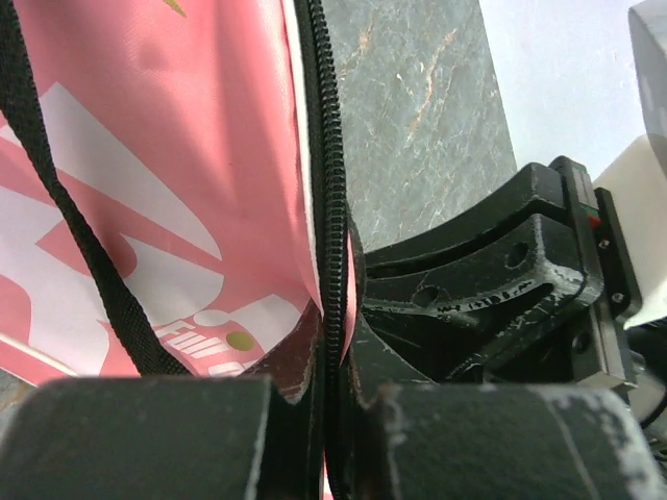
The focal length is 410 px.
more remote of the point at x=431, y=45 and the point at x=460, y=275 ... point at x=431, y=45
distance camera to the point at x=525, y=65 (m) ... 0.567
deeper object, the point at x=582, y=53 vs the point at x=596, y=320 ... point at x=582, y=53
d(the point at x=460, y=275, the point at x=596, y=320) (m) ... 0.039
